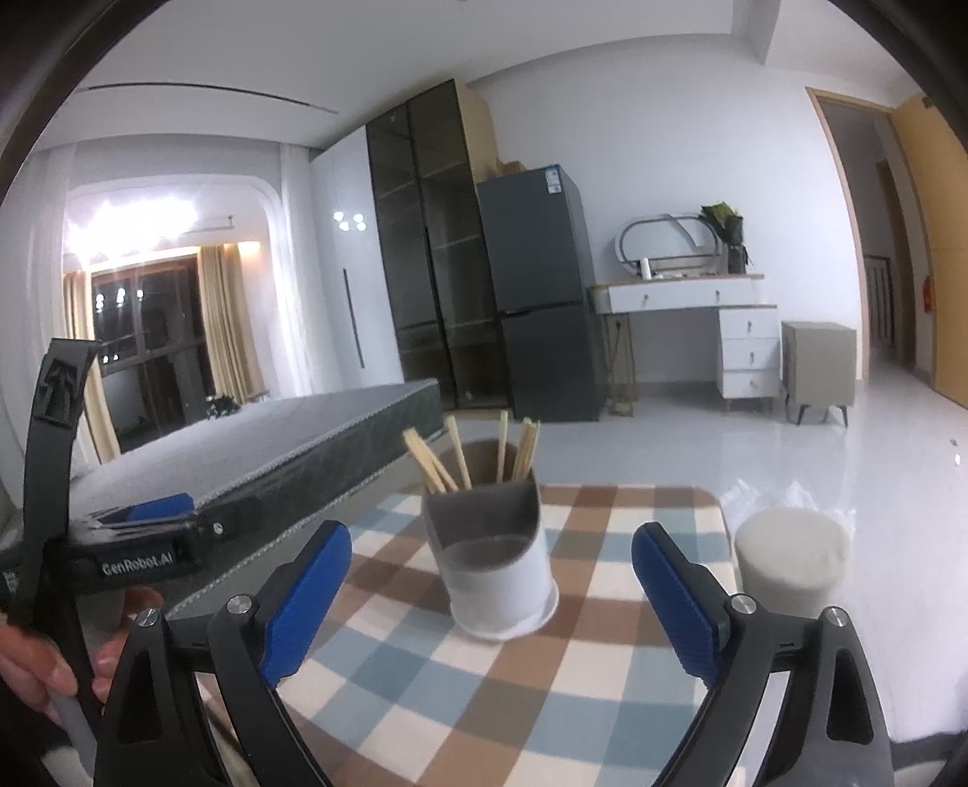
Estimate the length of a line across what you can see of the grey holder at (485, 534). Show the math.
True size ≈ 9.8 cm
Opposite edges: (432, 552), (543, 530)
Size in the image = √((543 − 432)² + (552 − 530)²) = 113 px
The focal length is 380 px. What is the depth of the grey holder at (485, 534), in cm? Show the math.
Depth = focal length × true size ÷ size in the image = 380 × 9.8 ÷ 113 = 33.0 cm
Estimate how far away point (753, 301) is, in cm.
146.4
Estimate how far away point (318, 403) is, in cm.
142.7
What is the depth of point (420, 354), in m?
2.434
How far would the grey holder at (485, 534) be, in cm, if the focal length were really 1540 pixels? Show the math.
Depth = focal length × true size ÷ size in the image = 1540 × 9.8 ÷ 113 = 133.6 cm
